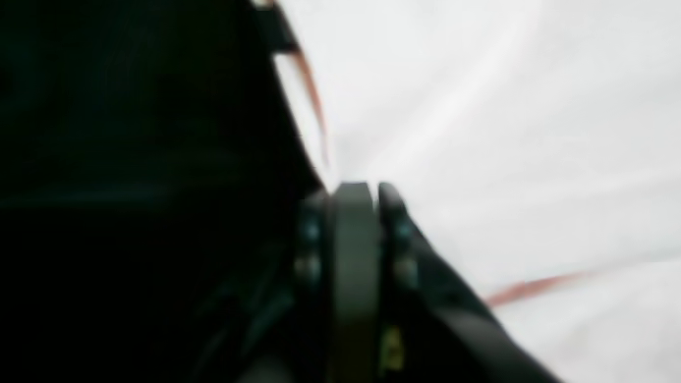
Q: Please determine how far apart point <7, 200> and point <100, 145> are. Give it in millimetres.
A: 38 millimetres
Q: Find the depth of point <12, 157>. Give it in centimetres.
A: 17.6 centimetres
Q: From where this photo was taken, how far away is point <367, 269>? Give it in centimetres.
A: 9.7 centimetres
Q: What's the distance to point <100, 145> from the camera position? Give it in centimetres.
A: 17.3 centimetres
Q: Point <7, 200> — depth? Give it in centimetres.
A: 17.6 centimetres
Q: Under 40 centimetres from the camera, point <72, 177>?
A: yes
